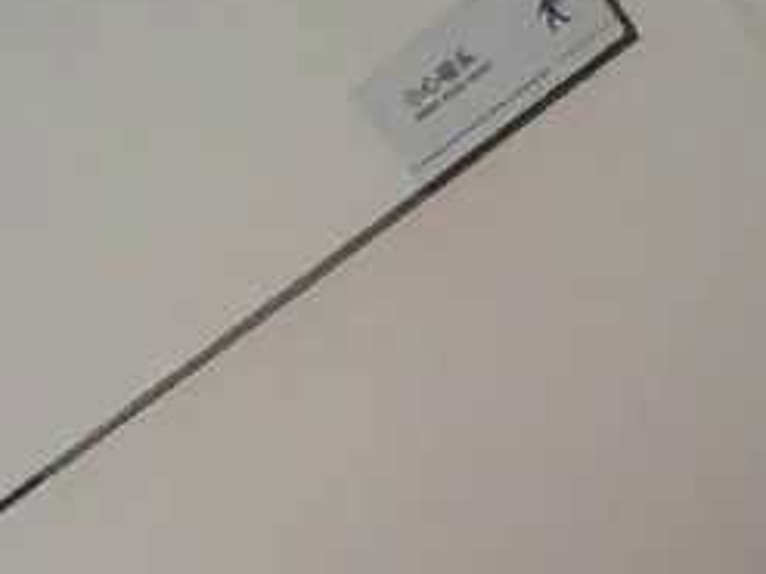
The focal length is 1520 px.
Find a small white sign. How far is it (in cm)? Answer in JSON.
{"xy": [541, 26], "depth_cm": 87.7}
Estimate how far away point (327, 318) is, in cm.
93.6
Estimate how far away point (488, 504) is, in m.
0.979
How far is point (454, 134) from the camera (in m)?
0.895
